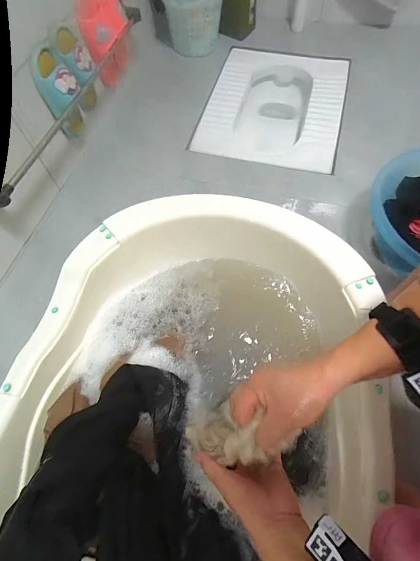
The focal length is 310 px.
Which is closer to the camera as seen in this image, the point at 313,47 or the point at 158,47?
the point at 158,47

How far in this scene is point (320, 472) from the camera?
445mm

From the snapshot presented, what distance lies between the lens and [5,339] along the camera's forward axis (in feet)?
2.18

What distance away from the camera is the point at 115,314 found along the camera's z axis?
0.57 m

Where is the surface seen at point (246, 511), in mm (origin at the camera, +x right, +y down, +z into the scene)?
(40, 250, 337)

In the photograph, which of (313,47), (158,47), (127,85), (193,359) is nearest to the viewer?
(193,359)

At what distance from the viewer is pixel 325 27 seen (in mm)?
1236

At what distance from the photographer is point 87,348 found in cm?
53.3

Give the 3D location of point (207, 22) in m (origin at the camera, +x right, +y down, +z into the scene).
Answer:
(-0.008, -0.891, 1.074)

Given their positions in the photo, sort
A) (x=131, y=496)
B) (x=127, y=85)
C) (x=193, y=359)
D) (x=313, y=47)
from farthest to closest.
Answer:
(x=313, y=47) > (x=127, y=85) > (x=193, y=359) > (x=131, y=496)

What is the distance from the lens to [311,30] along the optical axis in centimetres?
125.2

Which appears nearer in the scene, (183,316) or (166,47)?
(183,316)

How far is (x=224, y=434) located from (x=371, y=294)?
11.77 inches

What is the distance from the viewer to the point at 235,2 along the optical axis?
112.3cm

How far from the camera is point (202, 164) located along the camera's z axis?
90.2 cm

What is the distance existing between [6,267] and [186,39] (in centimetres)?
99.2

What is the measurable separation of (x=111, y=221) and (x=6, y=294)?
34.2cm

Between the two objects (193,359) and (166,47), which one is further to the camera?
(166,47)

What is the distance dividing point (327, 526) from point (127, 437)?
11.49 inches

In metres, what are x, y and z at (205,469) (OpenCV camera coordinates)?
(-0.005, 0.240, 0.394)

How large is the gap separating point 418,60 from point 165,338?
130.5 cm

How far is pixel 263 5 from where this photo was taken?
1.21 meters

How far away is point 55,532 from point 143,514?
4.20 inches
